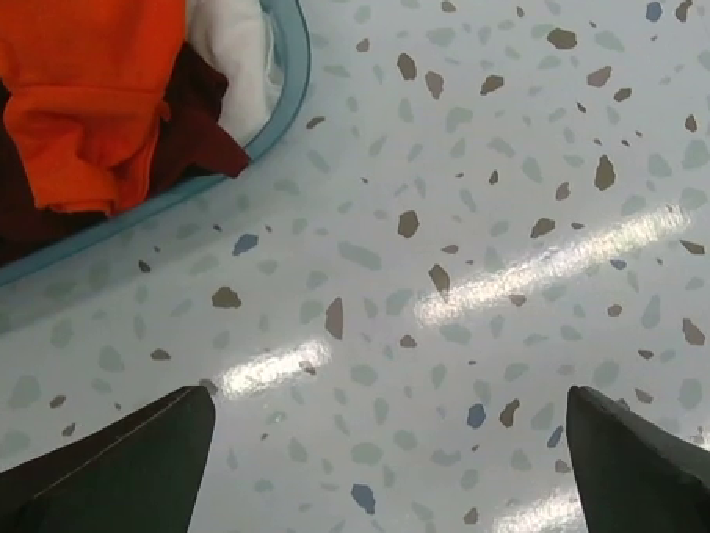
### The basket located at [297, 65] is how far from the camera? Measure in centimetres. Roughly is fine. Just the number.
36

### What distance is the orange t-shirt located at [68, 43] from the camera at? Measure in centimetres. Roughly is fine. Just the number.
31

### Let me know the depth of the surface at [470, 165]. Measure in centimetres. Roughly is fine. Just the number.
42

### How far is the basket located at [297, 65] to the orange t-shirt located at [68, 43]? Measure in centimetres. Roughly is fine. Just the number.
11

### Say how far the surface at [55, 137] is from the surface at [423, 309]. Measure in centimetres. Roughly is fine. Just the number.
23

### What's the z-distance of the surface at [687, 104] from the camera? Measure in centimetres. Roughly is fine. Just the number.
41

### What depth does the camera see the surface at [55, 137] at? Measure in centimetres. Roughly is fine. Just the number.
33

